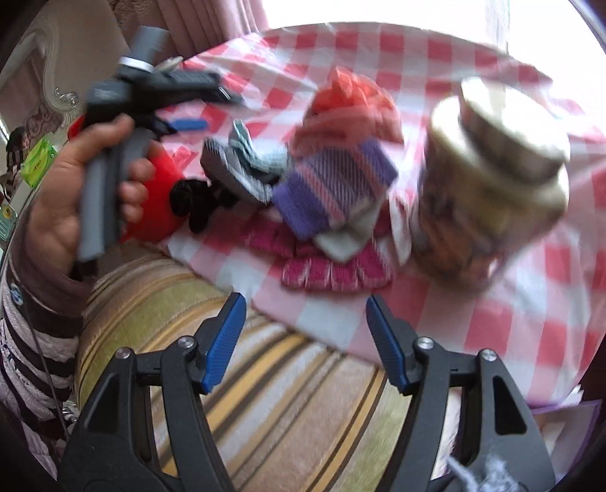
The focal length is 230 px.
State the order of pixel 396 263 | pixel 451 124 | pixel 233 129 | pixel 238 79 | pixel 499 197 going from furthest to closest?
pixel 238 79
pixel 233 129
pixel 396 263
pixel 451 124
pixel 499 197

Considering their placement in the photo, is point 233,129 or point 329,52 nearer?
point 233,129

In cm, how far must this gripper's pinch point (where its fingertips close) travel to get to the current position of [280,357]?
8.1

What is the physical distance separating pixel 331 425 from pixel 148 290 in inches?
8.78

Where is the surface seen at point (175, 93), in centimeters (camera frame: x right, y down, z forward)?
(-10.7, -11.7, 14.3)

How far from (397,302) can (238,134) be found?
26.5cm

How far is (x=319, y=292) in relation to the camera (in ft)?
0.753

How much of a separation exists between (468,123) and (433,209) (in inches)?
3.23

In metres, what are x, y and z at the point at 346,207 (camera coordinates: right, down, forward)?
(0.040, -0.028, 0.226)

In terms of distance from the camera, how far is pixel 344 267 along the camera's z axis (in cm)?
22.6

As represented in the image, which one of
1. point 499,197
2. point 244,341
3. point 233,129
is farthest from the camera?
point 233,129

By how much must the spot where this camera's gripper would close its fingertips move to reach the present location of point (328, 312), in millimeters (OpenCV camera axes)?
(21, 37, 89)

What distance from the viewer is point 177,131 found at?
0.231 m

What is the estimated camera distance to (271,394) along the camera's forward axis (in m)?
0.139

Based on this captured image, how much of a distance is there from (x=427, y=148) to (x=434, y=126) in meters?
0.020

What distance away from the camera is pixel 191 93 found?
0.509 ft

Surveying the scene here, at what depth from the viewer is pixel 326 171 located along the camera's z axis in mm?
223

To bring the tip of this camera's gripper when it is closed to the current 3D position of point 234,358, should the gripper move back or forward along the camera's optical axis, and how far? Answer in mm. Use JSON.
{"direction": "forward", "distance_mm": 32}

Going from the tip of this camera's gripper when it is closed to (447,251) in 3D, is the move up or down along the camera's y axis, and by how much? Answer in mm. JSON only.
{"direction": "up", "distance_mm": 23}

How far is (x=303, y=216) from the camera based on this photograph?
229mm

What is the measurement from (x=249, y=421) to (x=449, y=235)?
207mm

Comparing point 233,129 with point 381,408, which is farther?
point 233,129

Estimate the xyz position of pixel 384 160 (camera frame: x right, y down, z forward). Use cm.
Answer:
(7.9, -7.6, 21.8)

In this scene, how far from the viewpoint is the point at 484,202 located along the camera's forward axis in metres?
0.111

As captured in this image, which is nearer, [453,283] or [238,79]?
[453,283]

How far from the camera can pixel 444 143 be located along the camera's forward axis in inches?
4.94

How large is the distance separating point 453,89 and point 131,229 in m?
0.638
